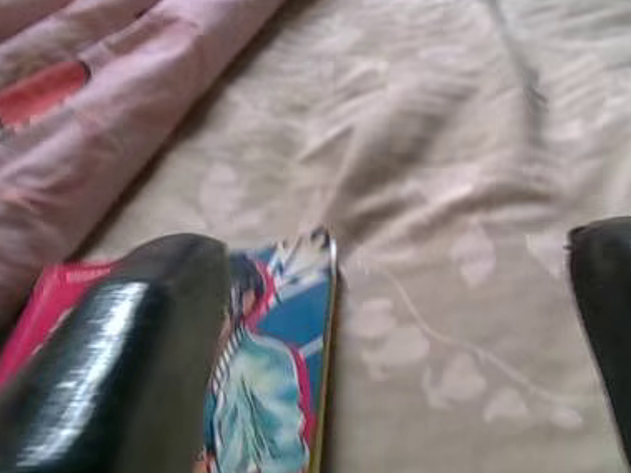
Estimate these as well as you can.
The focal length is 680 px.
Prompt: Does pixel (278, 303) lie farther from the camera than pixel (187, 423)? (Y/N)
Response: Y.

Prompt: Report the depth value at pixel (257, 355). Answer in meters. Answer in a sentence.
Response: The distance from the camera to pixel (257, 355) is 0.24 meters.

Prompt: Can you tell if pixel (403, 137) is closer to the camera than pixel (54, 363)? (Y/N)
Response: N.

